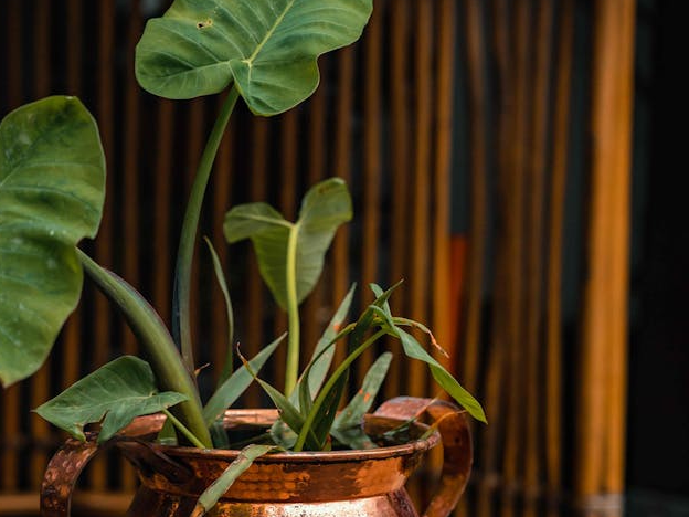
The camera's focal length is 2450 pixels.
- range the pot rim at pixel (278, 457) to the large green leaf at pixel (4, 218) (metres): 0.2
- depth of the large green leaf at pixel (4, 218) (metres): 1.3
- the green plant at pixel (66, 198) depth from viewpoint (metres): 1.3
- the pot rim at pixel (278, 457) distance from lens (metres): 1.4
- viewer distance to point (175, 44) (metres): 1.4
